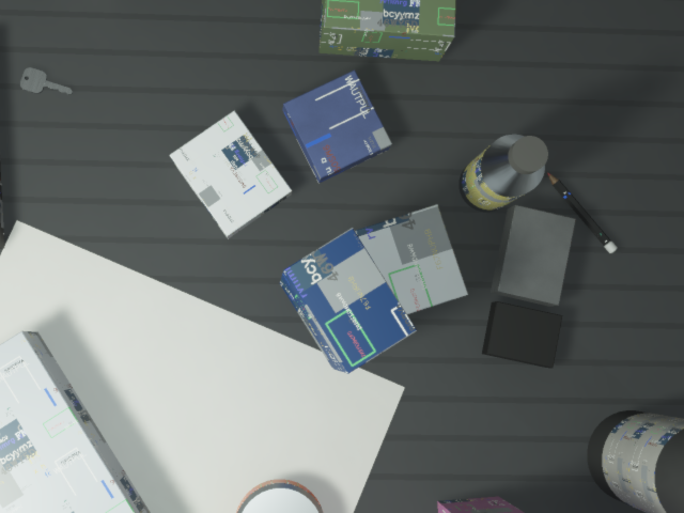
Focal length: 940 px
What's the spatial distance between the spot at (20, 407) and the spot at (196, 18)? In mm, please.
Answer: It comes to 407 mm.
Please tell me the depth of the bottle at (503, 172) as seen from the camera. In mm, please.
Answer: The camera is 805 mm from the bottle at (503, 172).
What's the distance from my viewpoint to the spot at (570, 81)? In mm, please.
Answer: Close to 948 mm.
